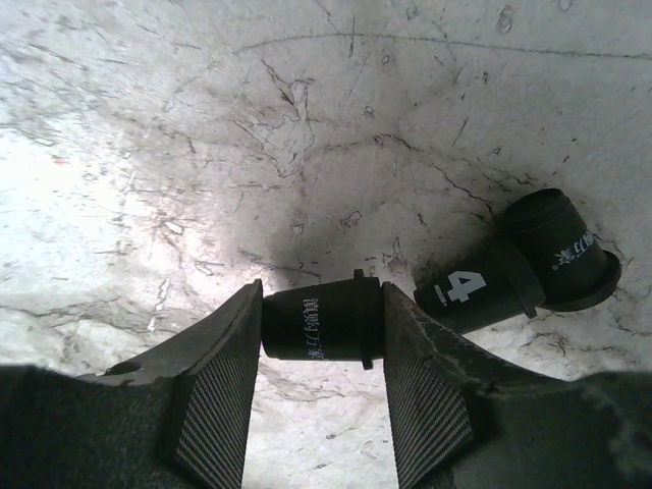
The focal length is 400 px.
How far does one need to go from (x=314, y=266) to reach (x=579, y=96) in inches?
4.92

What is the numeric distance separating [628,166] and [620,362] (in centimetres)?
11.1

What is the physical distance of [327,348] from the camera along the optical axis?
0.137m

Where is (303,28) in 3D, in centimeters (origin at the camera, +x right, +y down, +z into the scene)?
(-0.9, -7.4, 13.5)

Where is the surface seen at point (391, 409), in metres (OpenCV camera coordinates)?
(0.019, 0.048, 0.119)

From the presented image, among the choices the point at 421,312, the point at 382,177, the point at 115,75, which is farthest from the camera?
the point at 382,177

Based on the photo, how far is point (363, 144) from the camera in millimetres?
153

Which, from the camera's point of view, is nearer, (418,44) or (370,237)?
(418,44)

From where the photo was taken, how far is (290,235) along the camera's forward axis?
165 mm

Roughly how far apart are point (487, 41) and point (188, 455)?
157mm

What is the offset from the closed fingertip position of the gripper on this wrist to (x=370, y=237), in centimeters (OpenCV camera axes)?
(2.3, -2.2, 2.0)

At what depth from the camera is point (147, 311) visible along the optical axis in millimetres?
171

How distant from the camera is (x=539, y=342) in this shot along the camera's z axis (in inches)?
7.97

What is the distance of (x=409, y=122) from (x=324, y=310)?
0.077 meters

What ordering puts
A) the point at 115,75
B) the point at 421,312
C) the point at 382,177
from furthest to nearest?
the point at 382,177, the point at 115,75, the point at 421,312

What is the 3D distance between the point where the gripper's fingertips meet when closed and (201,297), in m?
0.054

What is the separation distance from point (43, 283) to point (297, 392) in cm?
12.2

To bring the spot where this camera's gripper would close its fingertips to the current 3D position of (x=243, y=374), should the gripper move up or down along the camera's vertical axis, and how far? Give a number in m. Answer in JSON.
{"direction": "down", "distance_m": 0.018}

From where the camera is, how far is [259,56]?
137 millimetres

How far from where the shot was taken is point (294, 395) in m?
0.199

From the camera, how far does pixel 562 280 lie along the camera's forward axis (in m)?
0.152

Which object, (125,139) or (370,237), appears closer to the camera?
(125,139)

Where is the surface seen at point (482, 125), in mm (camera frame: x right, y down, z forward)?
(60, -47, 155)

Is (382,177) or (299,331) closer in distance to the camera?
(299,331)

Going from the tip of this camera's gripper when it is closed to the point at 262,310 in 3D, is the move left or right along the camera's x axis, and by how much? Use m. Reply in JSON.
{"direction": "left", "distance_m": 0.018}

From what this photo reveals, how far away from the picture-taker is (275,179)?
155 millimetres

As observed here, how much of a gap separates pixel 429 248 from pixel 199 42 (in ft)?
0.390
